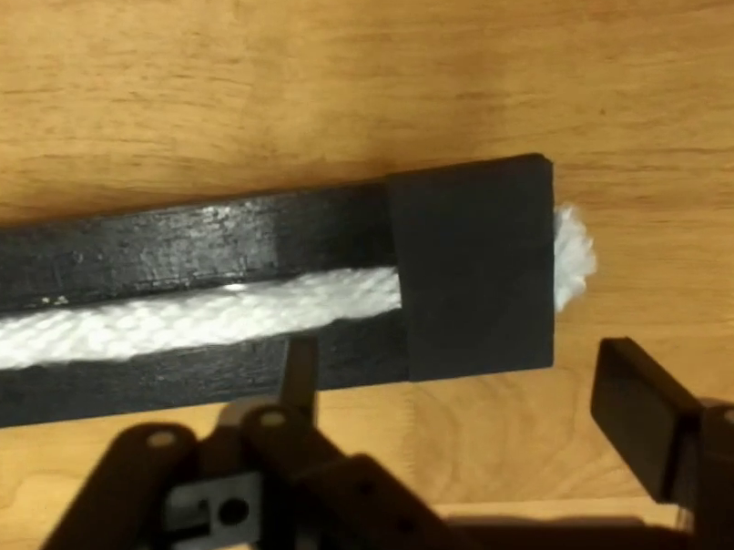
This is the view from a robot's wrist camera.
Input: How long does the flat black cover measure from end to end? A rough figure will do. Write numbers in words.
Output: Seven centimetres.
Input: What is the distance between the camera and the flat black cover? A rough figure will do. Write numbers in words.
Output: Twenty-one centimetres.
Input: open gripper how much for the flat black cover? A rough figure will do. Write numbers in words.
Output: Five centimetres.
